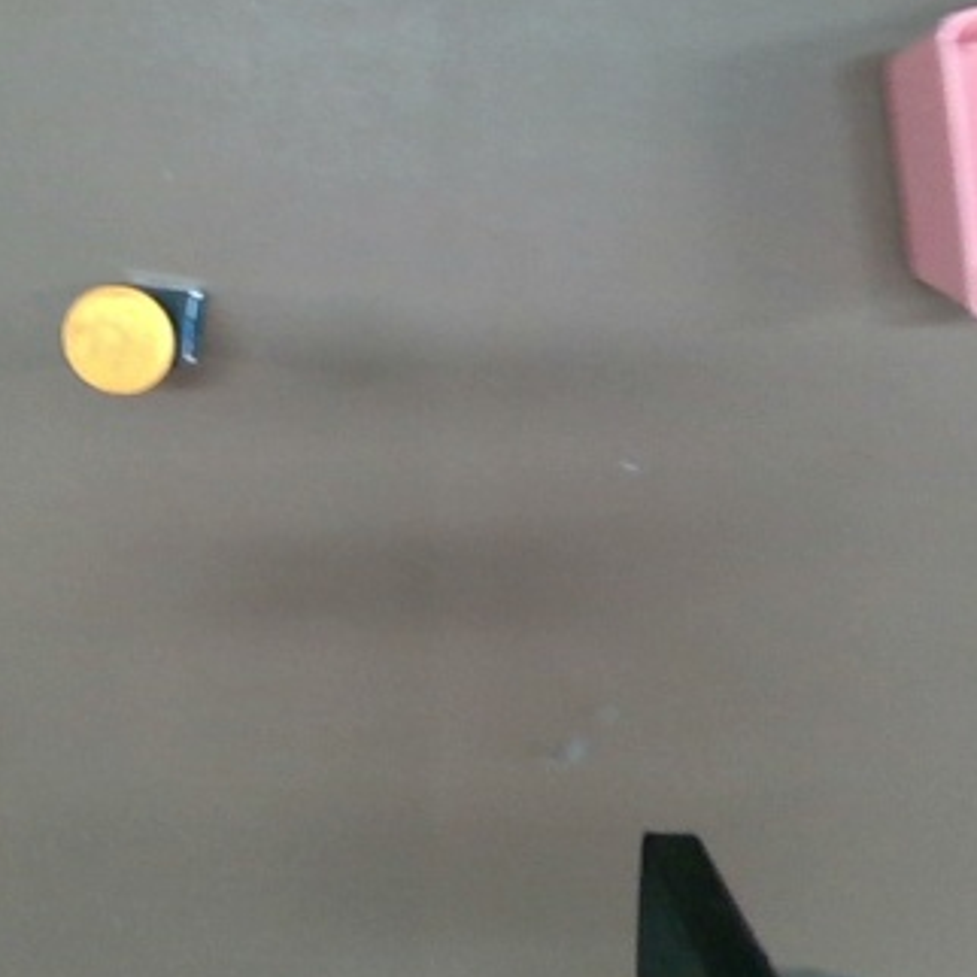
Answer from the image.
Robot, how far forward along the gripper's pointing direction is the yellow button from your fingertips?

26.8 cm

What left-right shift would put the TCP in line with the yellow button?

8.2 cm to the left

